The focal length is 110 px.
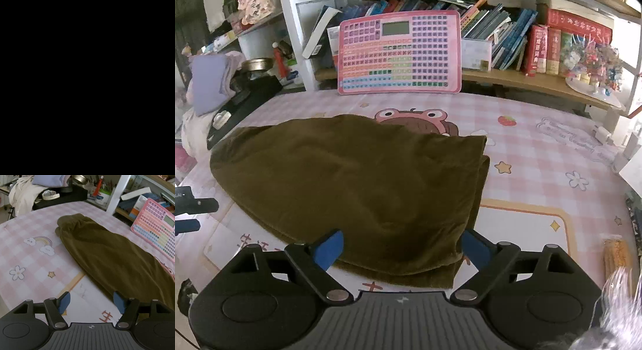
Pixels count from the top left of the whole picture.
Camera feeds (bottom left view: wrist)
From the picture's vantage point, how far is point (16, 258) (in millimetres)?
214

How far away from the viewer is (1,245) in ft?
0.733

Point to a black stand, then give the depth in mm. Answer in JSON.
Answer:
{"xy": [63, 197], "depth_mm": 457}

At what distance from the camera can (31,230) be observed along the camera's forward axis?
0.291m

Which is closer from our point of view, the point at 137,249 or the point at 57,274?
the point at 57,274

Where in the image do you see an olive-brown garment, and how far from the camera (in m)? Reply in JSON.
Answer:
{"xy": [106, 254], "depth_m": 0.262}

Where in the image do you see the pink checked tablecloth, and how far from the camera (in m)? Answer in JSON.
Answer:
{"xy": [20, 254], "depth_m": 0.224}

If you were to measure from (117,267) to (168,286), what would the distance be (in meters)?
0.209

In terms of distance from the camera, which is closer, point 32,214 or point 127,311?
point 127,311

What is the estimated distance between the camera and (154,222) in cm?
42.8

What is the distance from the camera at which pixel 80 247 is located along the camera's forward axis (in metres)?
0.255

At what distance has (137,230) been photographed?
0.465 metres

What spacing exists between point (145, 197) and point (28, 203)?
56.7cm

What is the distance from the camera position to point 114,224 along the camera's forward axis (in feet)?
1.547

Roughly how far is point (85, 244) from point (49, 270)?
10.9 cm

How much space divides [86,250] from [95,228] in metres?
0.094

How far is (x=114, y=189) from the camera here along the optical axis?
51.2 centimetres

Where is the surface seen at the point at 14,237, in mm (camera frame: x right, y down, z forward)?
(-212, -75, 254)

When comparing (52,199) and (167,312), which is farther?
(52,199)

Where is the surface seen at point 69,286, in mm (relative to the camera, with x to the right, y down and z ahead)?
(-36, 49, 210)
